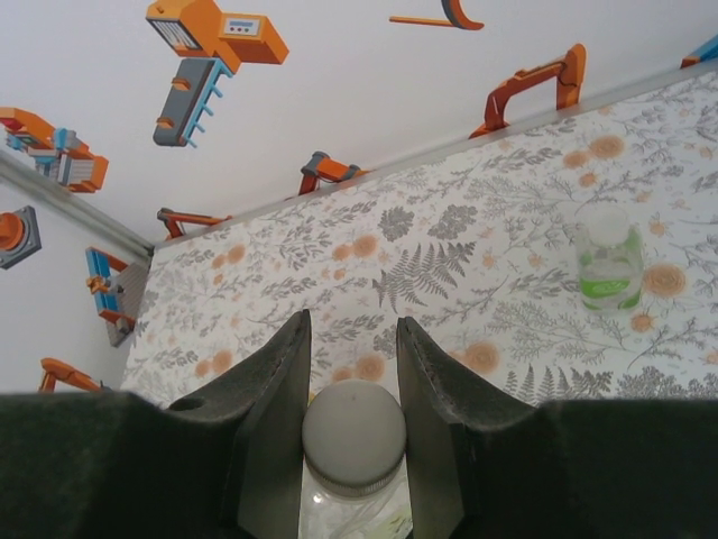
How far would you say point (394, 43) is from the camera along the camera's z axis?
0.583 meters

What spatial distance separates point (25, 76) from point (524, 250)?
0.731 metres

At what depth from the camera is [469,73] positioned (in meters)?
0.622

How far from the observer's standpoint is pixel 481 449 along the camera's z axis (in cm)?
5.2

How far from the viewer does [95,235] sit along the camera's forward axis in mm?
884

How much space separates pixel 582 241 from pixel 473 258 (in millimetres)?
171

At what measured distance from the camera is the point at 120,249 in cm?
93.3

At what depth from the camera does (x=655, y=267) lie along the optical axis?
19.32 inches

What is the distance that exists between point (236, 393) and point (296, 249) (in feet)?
2.207

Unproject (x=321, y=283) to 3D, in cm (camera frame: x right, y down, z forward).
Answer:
(-6.2, 2.5, 69.0)

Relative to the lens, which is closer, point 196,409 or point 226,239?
point 196,409

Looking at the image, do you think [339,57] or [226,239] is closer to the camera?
[339,57]

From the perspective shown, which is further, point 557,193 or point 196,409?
point 557,193

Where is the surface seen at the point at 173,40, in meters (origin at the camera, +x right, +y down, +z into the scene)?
(-0.249, -0.300, 0.579)

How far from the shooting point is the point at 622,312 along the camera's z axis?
1.593ft

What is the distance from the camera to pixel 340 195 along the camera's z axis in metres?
0.761

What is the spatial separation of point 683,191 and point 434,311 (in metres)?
0.327

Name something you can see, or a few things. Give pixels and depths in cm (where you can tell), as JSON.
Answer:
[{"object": "green bottle", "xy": [608, 264], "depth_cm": 41.5}, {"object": "white wall", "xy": [370, 91], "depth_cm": 64.7}, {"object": "floral table", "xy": [505, 202], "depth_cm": 61.4}, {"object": "white cap", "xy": [353, 421], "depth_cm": 11.5}, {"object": "clear bottle", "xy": [357, 506]}]
